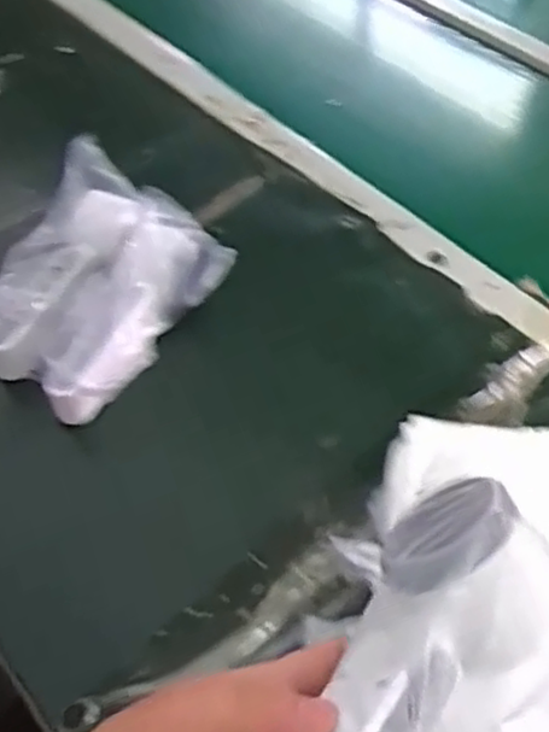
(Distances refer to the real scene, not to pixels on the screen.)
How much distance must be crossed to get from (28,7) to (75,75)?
0.153 meters

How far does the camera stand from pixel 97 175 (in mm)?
630

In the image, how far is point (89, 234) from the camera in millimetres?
629

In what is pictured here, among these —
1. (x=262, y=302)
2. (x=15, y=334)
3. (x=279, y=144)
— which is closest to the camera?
(x=15, y=334)

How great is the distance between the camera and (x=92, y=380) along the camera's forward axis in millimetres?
551

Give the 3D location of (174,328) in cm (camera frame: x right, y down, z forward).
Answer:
(-7.5, -3.1, 62.1)

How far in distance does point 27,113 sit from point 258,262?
311 millimetres

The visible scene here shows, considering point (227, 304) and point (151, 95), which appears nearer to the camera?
point (227, 304)

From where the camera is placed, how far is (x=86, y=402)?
22.13 inches

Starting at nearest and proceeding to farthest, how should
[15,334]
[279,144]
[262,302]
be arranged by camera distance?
[15,334], [262,302], [279,144]

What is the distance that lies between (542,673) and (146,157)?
0.557 m

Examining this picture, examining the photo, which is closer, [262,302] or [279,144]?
[262,302]

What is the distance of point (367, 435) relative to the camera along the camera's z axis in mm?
556

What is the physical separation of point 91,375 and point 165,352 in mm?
73

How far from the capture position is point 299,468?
22.33 inches

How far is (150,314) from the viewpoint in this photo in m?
0.600

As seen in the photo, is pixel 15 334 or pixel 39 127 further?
pixel 39 127

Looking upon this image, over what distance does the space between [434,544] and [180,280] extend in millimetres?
353

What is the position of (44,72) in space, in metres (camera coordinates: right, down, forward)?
(-0.243, -0.311, 0.836)

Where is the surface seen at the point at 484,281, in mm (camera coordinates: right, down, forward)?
(174, -71, 649)

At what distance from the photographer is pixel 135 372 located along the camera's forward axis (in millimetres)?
595

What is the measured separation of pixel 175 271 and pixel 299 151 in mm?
242

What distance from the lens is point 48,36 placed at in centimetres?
86.9
